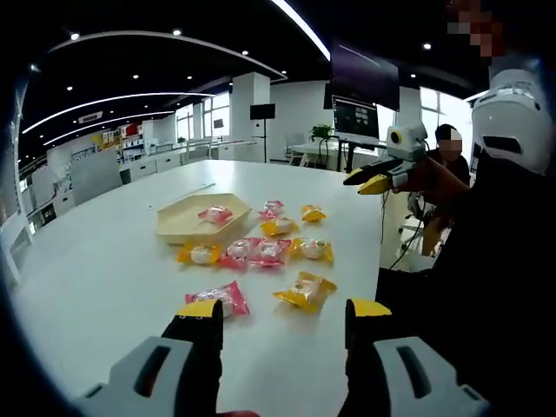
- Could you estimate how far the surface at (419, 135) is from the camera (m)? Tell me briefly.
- The camera is separated from the surface at (419, 135) by 0.248 m.
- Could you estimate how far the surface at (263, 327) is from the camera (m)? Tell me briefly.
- The camera is separated from the surface at (263, 327) by 0.164 m.
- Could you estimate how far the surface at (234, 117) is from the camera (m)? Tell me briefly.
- The camera is separated from the surface at (234, 117) by 4.161 m.
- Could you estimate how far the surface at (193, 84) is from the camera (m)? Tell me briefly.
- The camera is separated from the surface at (193, 84) by 3.953 m.
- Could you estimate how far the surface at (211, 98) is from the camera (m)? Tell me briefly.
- The camera is separated from the surface at (211, 98) by 5.075 m.
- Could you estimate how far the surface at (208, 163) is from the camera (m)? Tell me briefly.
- The camera is separated from the surface at (208, 163) by 1.100 m.
